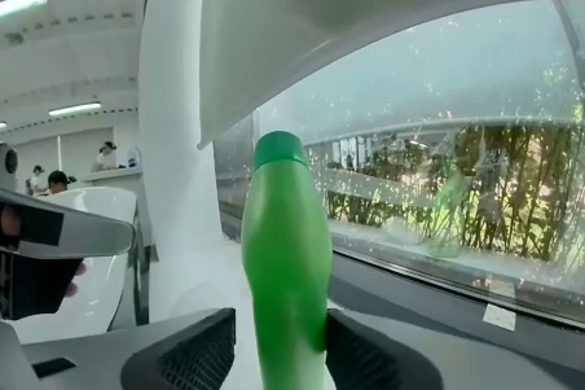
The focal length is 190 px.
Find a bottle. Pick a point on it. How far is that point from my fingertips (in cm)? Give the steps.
Where the fingertips would meet: at (262, 303), depth ≈ 10.7 cm
Bottle: at (285, 235), depth ≈ 9.0 cm
Ahead = object depth - fingertip depth = 9.0 - 10.7 = -1.7 cm
Right of the fingertips ≈ 1.2 cm
Down from the fingertips ≈ -4.2 cm
Straight-line distance = √(ahead² + right² + down²) = √((-1.7)² + 1.2² + (-4.2)²) = 4.7 cm
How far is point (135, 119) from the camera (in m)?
4.491
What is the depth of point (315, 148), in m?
0.685
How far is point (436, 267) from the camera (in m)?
0.303
